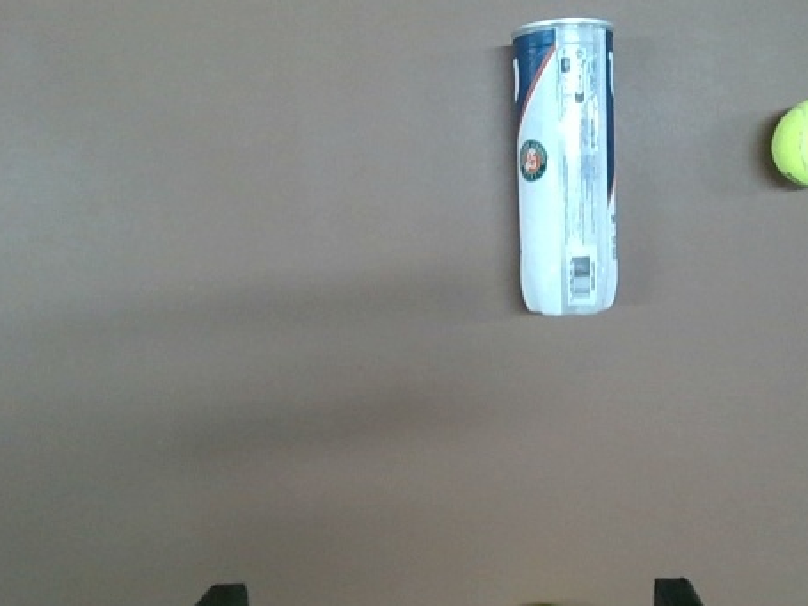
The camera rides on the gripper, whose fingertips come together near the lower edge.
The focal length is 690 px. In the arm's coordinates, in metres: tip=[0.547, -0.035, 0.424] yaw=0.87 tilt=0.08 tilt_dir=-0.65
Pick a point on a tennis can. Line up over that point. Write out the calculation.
Tennis can: pixel (565, 194)
Where the gripper would land: (477, 311)
Error right in the picture ~ 0.066 m
Error up in the picture ~ 0.095 m
Picture right, in the arm's axes = (cos(yaw), sin(yaw)) = (cos(0.87), sin(0.87)) = (0.645, 0.764)
Picture up, in the arm's axes = (-sin(yaw), cos(yaw)) = (-0.764, 0.645)
Move = error right * picture right + error up * picture up = 0.066 * (0.645, 0.764) + 0.095 * (-0.764, 0.645) = (-0.030, 0.112) m
Target = tip + move = (0.547, -0.035) + (-0.030, 0.112) = (0.517, 0.077) m
Length of the move = sqrt((-0.030)**2 + 0.112**2) = 0.116 m
Lined up to begin with (within 0.02 m)? 0.116 >= 0.02, so no
